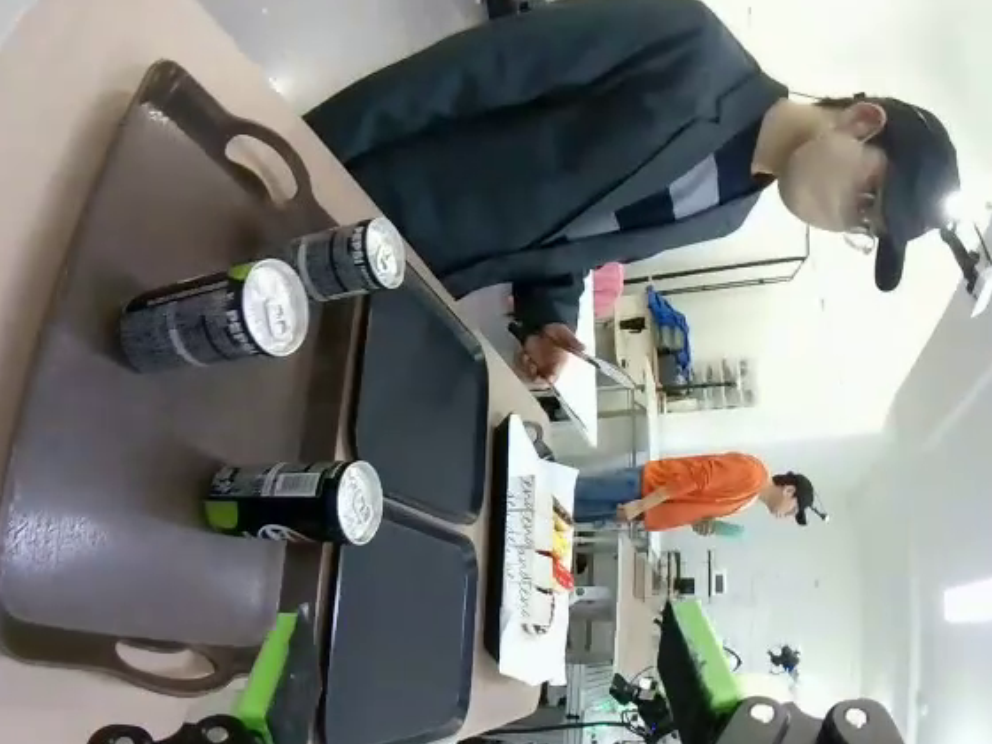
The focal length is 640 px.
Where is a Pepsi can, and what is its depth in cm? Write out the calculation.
Location: (298, 500)
Opposite edges: (294, 466), (294, 535)
Apparent span = 535 - 466 = 69 px
Real span ≈ 4.3 cm
Depth = focal length · real span / apparent span = 640 · 4.3 / 69 = 39.9 cm
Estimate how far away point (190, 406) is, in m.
0.41
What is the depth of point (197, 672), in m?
0.38
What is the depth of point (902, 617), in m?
3.73
